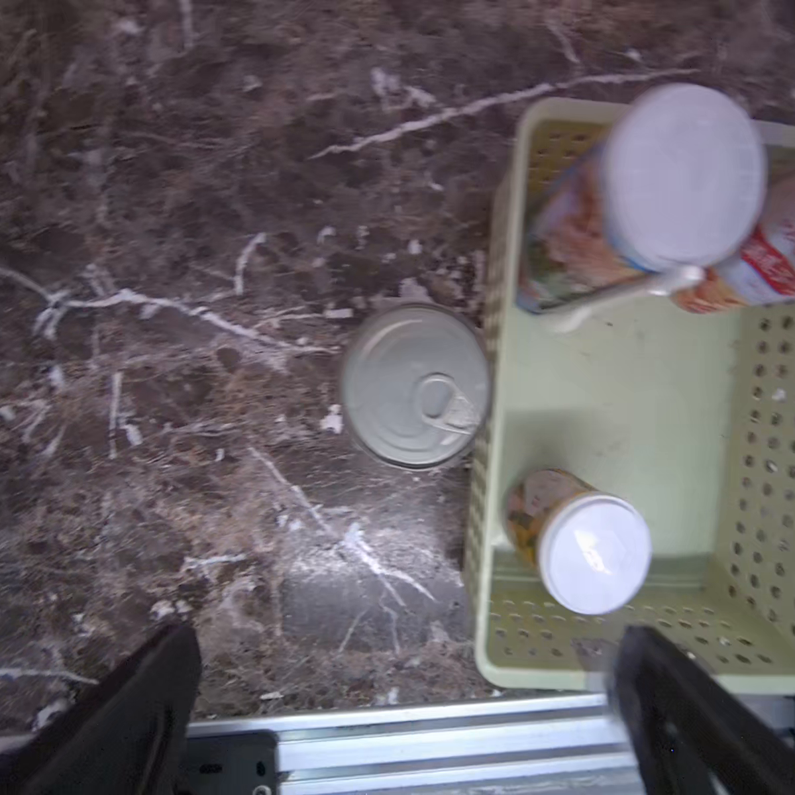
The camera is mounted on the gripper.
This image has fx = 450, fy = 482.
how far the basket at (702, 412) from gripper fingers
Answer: 0.323 m.
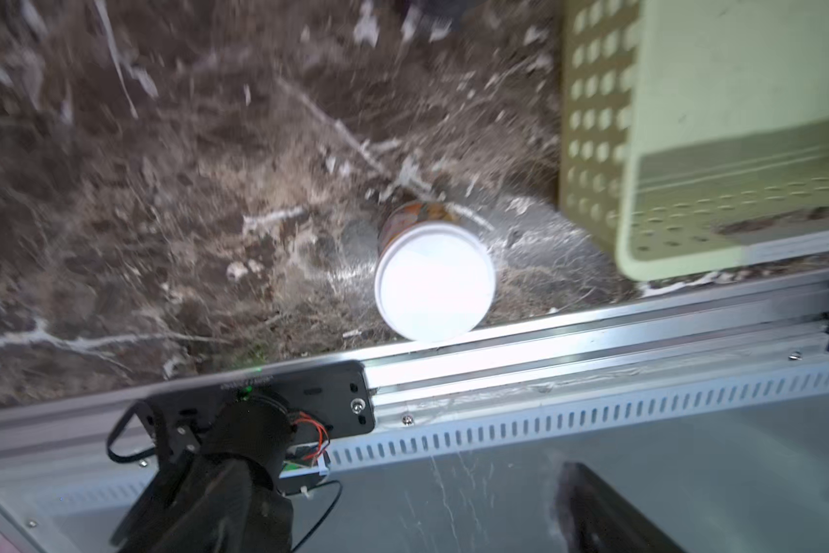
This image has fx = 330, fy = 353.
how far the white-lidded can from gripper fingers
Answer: 0.102 m.
